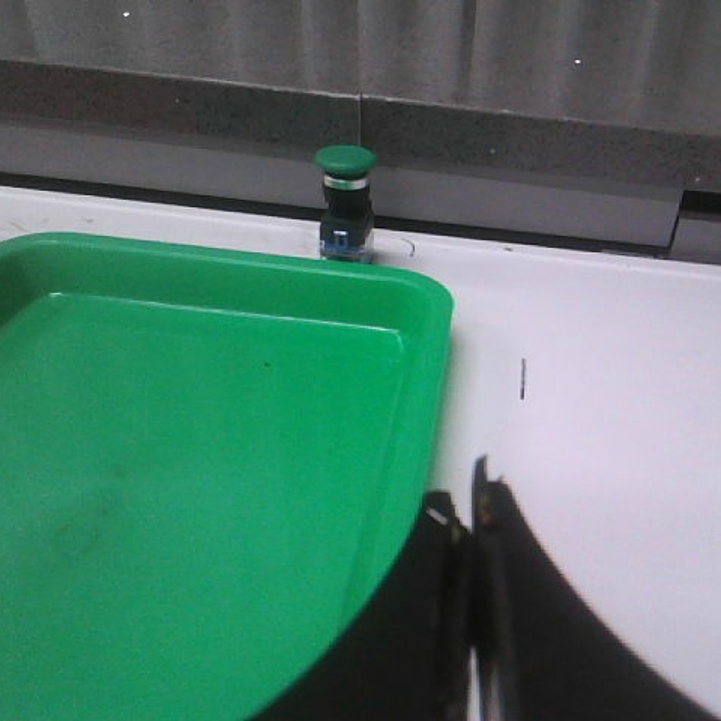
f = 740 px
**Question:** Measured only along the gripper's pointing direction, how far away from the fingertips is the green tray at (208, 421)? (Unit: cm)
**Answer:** 21.5 cm or so.

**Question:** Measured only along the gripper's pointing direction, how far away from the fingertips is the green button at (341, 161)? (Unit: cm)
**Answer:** 35.9 cm or so.

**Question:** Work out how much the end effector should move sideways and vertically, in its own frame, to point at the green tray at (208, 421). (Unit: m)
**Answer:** It's 0.121 m left and 0.086 m down.

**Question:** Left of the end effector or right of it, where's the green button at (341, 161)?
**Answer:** left

